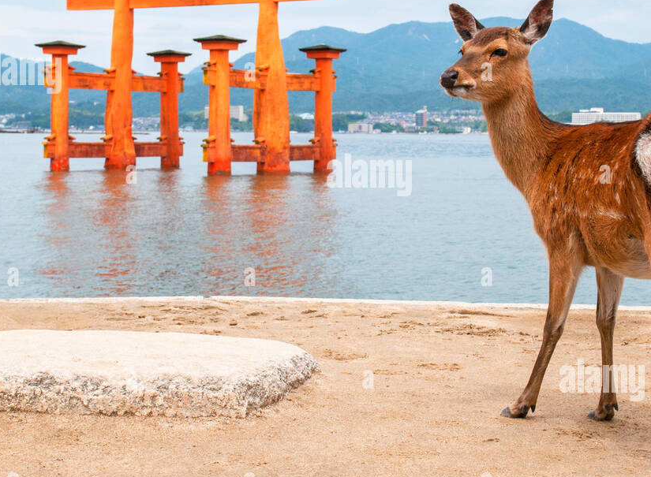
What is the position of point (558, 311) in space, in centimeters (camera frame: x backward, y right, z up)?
(-496, 135, -42)

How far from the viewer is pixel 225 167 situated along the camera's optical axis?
33.5 metres

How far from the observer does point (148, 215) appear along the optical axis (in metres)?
22.9

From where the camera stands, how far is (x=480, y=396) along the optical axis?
5658mm

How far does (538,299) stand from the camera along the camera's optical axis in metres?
13.2

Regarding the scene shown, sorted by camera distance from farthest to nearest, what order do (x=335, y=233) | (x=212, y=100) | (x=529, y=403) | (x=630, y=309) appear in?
(x=212, y=100) > (x=335, y=233) > (x=630, y=309) > (x=529, y=403)

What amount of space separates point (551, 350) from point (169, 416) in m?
2.24

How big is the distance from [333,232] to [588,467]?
16.2 metres

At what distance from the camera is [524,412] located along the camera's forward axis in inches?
203

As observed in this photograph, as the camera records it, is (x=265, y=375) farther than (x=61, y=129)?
No

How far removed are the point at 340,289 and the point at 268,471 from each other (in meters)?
9.00

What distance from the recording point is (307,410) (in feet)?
17.0

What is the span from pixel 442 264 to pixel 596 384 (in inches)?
418

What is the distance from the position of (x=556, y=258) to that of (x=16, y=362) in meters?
3.16

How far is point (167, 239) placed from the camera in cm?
1858

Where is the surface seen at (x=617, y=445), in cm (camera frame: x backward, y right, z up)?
(-469, 160, -113)

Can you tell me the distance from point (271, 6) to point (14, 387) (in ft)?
86.6

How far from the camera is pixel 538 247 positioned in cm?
2038

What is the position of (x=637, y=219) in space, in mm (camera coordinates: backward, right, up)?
(-4272, 1572, 95)

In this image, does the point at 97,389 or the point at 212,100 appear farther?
the point at 212,100

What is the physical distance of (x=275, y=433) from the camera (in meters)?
4.75

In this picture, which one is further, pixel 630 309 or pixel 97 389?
pixel 630 309

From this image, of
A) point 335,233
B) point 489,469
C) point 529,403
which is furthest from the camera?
point 335,233
